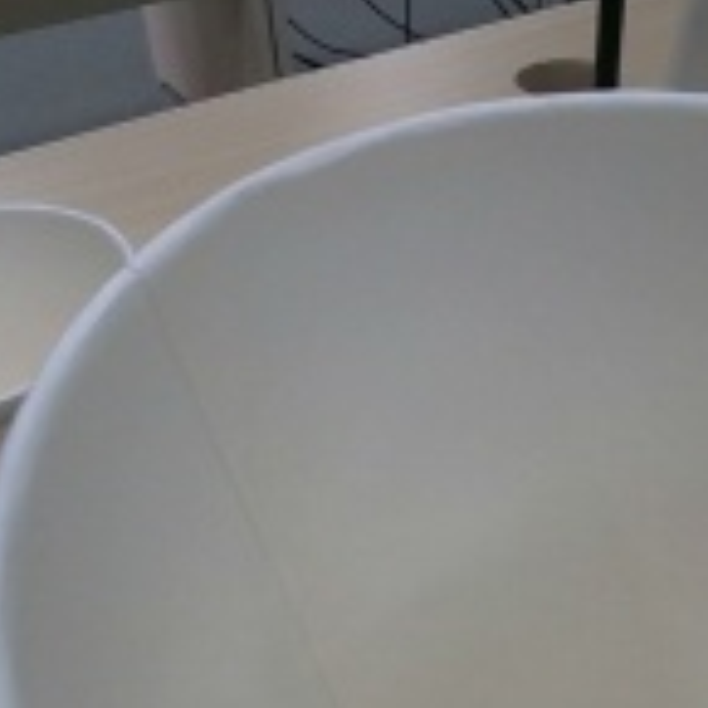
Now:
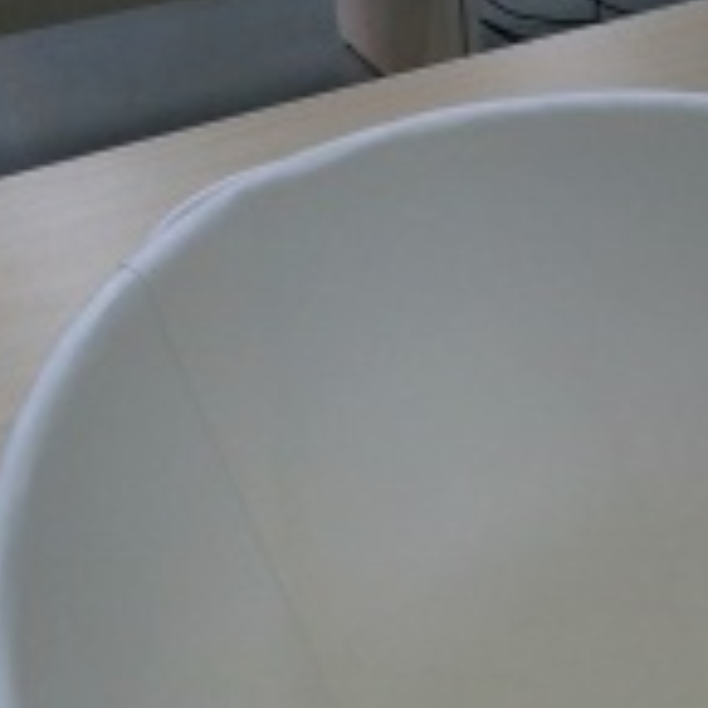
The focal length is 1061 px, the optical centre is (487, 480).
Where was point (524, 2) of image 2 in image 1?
[333, 32]
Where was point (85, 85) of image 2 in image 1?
out of view
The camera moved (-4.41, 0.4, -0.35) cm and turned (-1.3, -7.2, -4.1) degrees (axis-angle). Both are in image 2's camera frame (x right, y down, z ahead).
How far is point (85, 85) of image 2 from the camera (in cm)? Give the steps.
Match in image 1: out of view, so can't triangulate
Depth: about 213.6 cm
